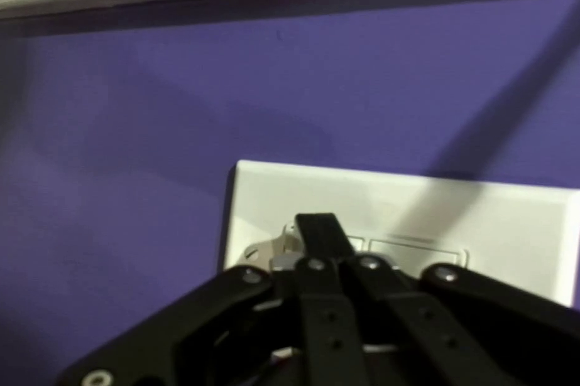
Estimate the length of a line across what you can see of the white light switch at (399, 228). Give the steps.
Physical size ≈ 12.6 cm
Edges: (226, 210), (579, 248)
Size in the image = √((579 - 226)² + (248 - 210)²) = 355 px
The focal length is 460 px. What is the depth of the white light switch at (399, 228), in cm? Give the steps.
Depth = focal length × physical size / size in the image = 460 × 12.6 / 355 = 16.3 cm
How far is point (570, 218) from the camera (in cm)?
14.3
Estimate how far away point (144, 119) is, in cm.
23.0
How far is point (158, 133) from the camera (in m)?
0.227
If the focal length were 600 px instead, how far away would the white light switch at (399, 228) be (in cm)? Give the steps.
Depth = focal length × physical size / size in the image = 600 × 12.6 / 355 = 21.3 cm
